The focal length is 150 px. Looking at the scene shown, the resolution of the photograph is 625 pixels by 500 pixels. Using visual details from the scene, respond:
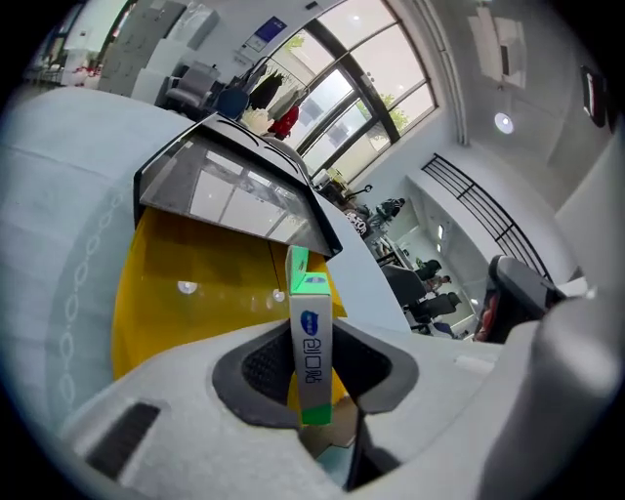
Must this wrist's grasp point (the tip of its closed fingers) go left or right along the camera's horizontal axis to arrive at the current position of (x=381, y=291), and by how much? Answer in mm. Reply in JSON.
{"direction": "right", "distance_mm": 231}

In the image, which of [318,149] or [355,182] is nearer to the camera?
[318,149]

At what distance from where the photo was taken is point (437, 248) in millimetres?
5468

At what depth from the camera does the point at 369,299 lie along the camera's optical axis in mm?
383

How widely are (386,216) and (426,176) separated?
7.578ft

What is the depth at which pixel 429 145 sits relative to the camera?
3.28m

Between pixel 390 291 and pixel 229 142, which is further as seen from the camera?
pixel 390 291

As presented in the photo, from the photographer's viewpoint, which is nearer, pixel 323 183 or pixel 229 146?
pixel 229 146

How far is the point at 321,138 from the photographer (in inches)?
120.46

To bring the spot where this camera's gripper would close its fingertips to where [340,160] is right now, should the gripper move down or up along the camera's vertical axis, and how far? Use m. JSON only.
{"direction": "up", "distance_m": 2.372}

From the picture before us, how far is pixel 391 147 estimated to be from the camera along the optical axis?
3452mm

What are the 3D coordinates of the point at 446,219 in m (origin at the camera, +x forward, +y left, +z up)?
(3.650, -4.216, 0.864)

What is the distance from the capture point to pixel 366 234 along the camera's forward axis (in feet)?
5.94

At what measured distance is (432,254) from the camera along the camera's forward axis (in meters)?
5.57

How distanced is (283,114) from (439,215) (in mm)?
5312

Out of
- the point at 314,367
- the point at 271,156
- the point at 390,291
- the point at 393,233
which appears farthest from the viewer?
the point at 393,233

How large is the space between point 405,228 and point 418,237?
110.8 centimetres

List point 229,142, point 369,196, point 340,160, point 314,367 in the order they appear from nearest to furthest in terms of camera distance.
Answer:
point 314,367
point 229,142
point 340,160
point 369,196

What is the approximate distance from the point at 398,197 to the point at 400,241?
2655mm

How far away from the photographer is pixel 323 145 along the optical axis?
320.9 centimetres

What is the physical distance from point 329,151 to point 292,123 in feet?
4.62

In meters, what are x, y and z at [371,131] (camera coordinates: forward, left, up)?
(3.086, -1.527, 2.982)

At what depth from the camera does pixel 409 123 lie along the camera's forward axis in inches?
117.49

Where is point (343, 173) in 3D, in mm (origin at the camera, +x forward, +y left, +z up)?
(3948, -889, 2117)

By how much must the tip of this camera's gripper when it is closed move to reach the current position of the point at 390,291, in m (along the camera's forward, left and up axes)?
(0.419, -0.298, -0.123)

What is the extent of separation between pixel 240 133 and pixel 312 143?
145.92 inches

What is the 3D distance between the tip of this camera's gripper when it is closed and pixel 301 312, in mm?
18
